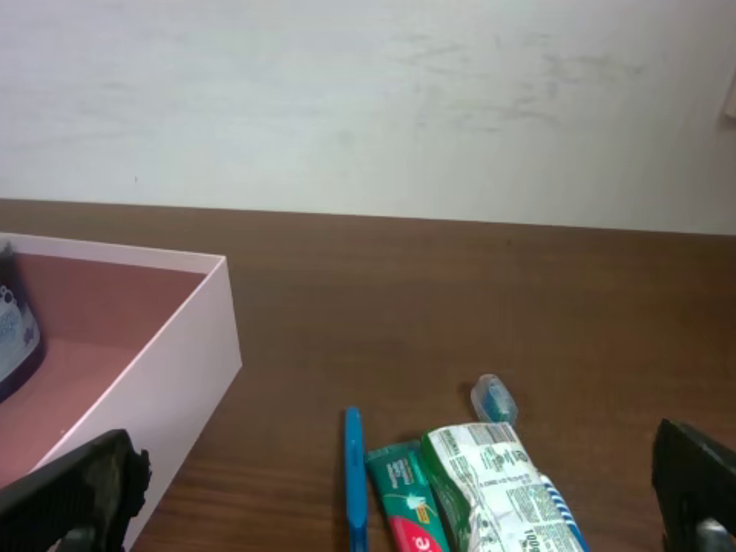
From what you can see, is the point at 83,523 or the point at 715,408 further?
the point at 715,408

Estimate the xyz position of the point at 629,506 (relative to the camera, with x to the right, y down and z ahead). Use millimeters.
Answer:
(146, 129, 274)

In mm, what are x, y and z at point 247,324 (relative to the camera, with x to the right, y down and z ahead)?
(-102, 41, 424)

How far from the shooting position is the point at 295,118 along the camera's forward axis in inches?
22.60

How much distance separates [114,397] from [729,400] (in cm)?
39.4

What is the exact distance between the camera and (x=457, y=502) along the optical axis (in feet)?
0.811

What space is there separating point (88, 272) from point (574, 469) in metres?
0.342

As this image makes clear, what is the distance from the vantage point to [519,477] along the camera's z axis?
0.831ft

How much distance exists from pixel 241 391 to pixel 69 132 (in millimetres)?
456

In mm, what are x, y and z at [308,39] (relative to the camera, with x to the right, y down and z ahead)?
(-63, -253, 530)

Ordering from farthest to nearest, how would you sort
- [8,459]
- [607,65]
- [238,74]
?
[238,74] → [607,65] → [8,459]

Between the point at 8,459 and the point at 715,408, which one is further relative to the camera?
the point at 715,408

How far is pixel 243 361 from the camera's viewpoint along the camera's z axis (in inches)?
15.05

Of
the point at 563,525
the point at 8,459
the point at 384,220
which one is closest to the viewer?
the point at 563,525

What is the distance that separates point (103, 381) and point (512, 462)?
0.931 ft

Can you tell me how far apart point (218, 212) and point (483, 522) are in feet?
1.660

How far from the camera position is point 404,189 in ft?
1.986

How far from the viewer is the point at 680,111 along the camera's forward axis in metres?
0.527

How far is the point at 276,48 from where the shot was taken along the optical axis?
53.7 cm

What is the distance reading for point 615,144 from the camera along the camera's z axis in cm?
55.3

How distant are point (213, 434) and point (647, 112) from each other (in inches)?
21.04

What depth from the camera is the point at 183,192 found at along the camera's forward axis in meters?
0.635
